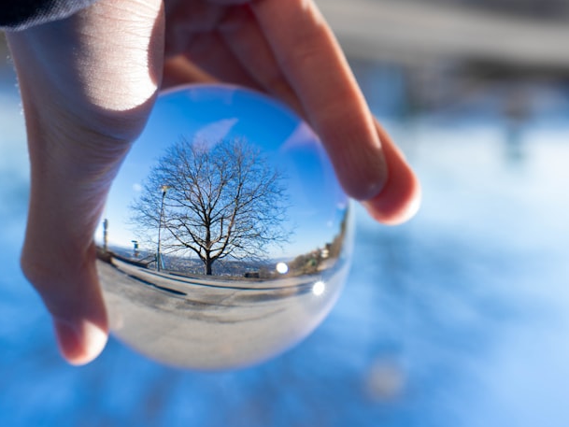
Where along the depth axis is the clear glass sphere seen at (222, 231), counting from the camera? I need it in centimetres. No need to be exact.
23 centimetres
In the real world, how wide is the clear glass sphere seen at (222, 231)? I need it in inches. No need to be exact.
3 inches
